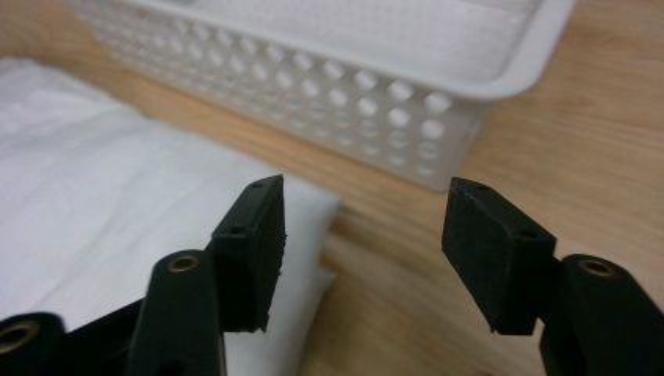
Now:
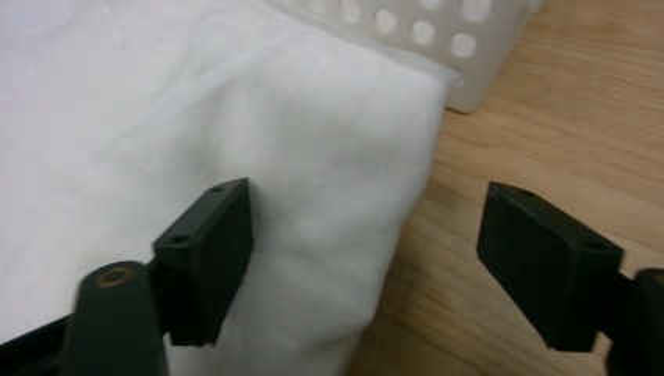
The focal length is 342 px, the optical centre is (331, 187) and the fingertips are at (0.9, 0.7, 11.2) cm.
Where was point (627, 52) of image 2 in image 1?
[593, 124]
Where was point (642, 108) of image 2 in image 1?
[603, 173]
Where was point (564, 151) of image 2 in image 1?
[536, 207]
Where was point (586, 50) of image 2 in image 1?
[559, 122]
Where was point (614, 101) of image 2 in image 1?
[580, 165]
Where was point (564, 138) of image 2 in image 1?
[535, 196]
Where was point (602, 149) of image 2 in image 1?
[566, 206]
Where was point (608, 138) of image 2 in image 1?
[572, 197]
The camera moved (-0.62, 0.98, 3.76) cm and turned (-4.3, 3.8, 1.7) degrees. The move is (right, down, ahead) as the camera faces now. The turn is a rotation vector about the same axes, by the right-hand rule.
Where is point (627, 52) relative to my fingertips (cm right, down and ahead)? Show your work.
In image 1: (593, 124)
Lens distortion: small
Corrected for the turn = (593, 124) rotated by (4.3, -3.8, -1.7) degrees = (560, 93)
Parallax in x = 560 - 627 = -67 px
Pixels from centre = 560 - 331 = 229 px
Depth = (focal length · move right - pixels from centre · move ahead) / parallax = (342 · (-0.62) - 229 · 3.76) / (-67) = (-212.04 - 861.04) / (-67) = -1073.08 / (-67) = 16.0 cm
Right of the camera ≈ 14.0 cm
Down from the camera ≈ -6.4 cm
Offset = (right, down, depth) - fingertips = (14.0, -6.4, 16.0) - (0.9, 0.7, 11.2) = (13.1, -7.1, 4.8) cm
Is that point where the fingertips would close? no
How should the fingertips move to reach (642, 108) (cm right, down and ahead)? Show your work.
In image 1: (603, 173)
Lens distortion: small
Corrected for the turn = (603, 173) rotated by (4.3, -3.8, -1.7) degrees = (569, 141)
Parallax in x = 569 - 642 = -73 px
Pixels from centre = 569 - 331 = 238 px
Depth = (focal length · move right - pixels from centre · move ahead) / parallax = (342 · (-0.62) - 238 · 3.76) / (-73) = (-212.04 - 894.88) / (-73) = -1106.92 / (-73) = 15.2 cm
Right of the camera ≈ 14.0 cm
Down from the camera ≈ -3.5 cm
Offset = (right, down, depth) - fingertips = (14.0, -3.5, 15.2) - (0.9, 0.7, 11.2) = (13.1, -4.2, 4.0) cm
Is that point where the fingertips would close? no
